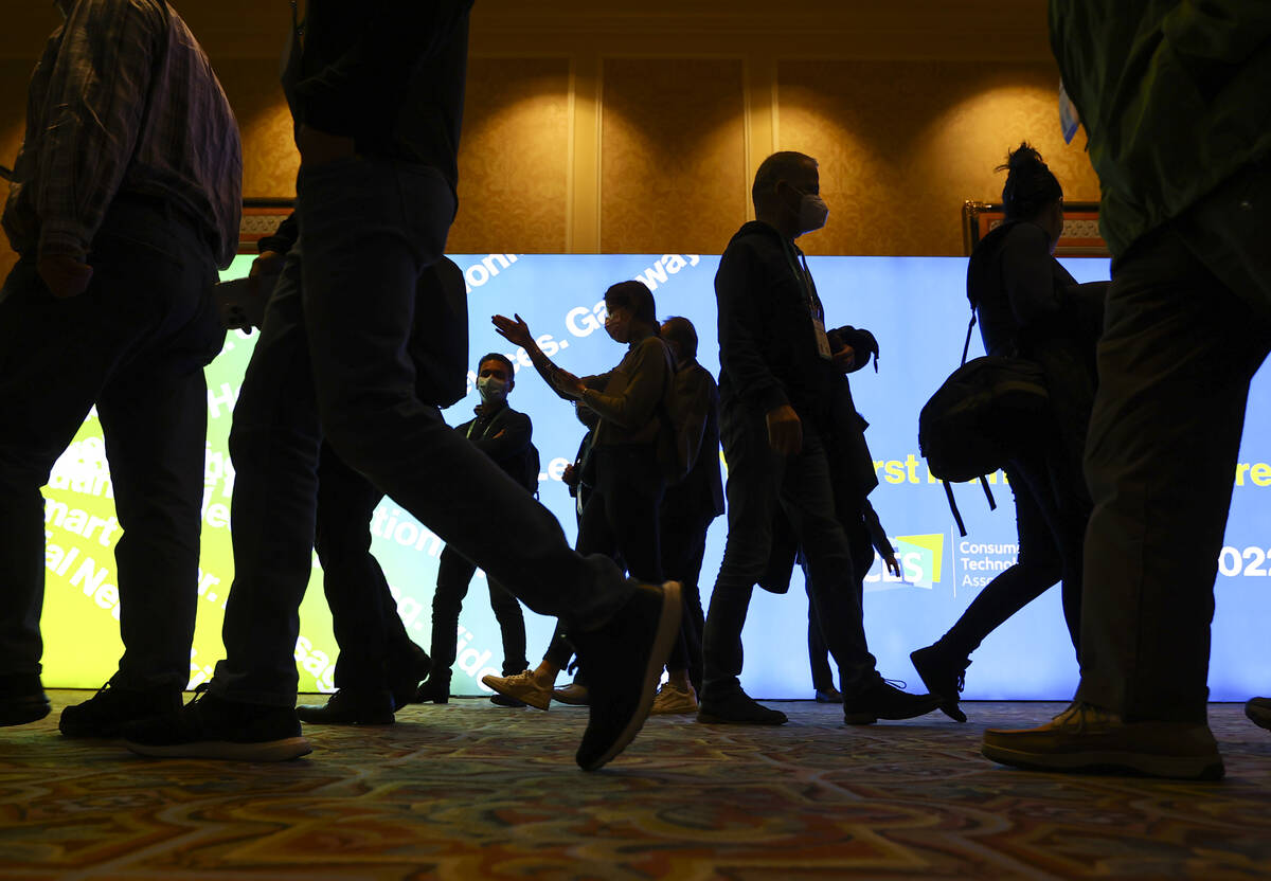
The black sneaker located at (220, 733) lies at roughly 2.08 m from the camera.
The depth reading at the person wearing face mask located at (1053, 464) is 3.10 m.
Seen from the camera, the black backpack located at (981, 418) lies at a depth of 3.00 m.
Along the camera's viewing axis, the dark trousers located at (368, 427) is 1.97 m out.
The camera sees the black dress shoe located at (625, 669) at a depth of 1.97 m.
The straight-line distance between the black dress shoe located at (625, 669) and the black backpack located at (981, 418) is 1.37 m.
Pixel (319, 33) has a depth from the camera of 2.11 m.
